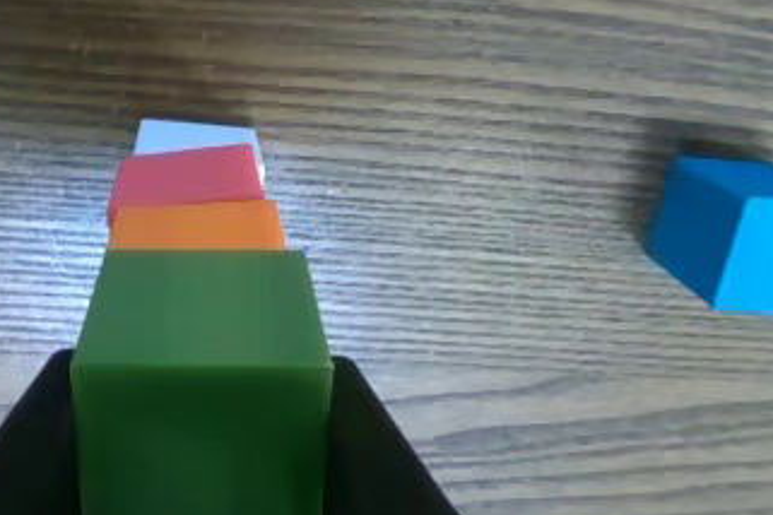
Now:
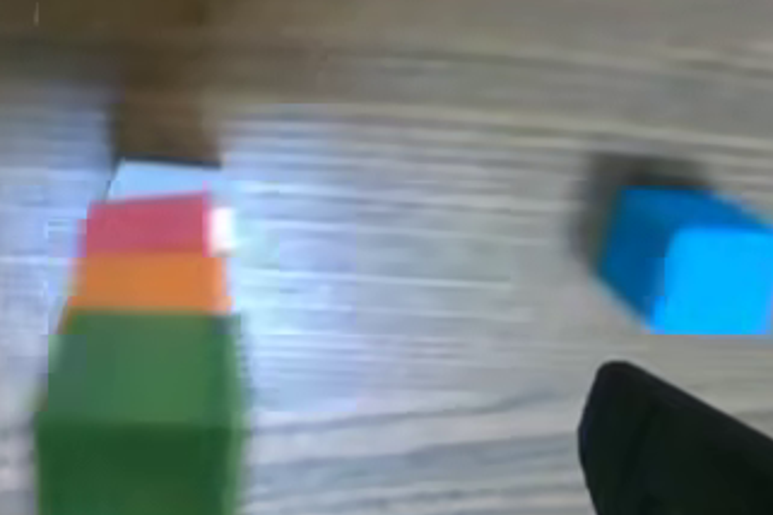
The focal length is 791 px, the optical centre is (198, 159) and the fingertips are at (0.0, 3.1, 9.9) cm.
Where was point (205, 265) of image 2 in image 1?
[259, 207]
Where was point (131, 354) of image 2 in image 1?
[184, 294]
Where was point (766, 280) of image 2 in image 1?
out of view
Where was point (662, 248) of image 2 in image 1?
[722, 219]
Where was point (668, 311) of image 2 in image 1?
[723, 287]
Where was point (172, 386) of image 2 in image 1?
[236, 326]
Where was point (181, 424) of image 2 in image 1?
[251, 367]
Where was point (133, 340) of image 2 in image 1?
[185, 280]
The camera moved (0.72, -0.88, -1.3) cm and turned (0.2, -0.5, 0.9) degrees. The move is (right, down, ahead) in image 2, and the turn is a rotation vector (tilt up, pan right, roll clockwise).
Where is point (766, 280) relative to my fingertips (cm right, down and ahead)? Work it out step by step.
Same point in image 1: out of view, so can't triangulate
Estimated depth ≈ 17.2 cm
Right of the camera ≈ 12.5 cm
Down from the camera ≈ 2.7 cm
Offset = (right, down, depth) - fingertips = (12.5, 2.7, 17.2) - (0.0, 3.1, 9.9) = (12.5, -0.4, 7.3) cm
If I closed now, would that point be between the fingertips? no
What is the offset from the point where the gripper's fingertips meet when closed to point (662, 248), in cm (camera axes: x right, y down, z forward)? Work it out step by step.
Same point in image 1: (722, 219)
Lens distortion: small
Corrected for the turn = (722, 219) rotated by (-0.2, 0.5, -0.9) degrees = (733, 214)
Disparity in x = 733 - 662 = 71 px
Pixels from centre = 733 - 198 = 535 px
Depth = (focal length × move right - pixels from centre × move ahead) / disparity = (791 × 0.72 - 535 × (-1.3)) / 71 = (569.52 - (-695.5)) / 71 = 1265.02 / 71 = 17.8 cm
Right of the camera = (x - centre x) × depth / focal length = (662 - 198) × 17.8 / 791 = 10.4 cm
Down from the camera = (y - centre y) × depth / focal length = (248 - 159) × 17.8 / 791 = 2.0 cm
Offset = (right, down, depth) - fingertips = (10.4, 2.0, 17.8) - (0.0, 3.1, 9.9) = (10.4, -1.1, 7.9) cm
If I closed now, would that point be between the fingertips? no
